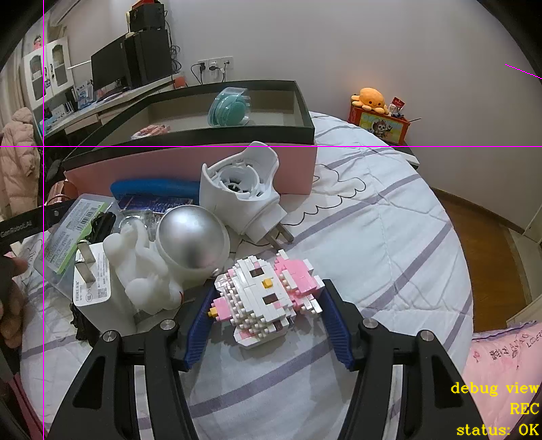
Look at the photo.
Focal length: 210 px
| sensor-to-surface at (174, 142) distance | 6in |
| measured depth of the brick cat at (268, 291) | 4in |
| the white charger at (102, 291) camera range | 3in |
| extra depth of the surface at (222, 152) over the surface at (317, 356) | 2in |
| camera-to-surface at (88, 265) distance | 3in |
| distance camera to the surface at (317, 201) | 7in |
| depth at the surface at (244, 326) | 3in |
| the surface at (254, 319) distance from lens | 3in |
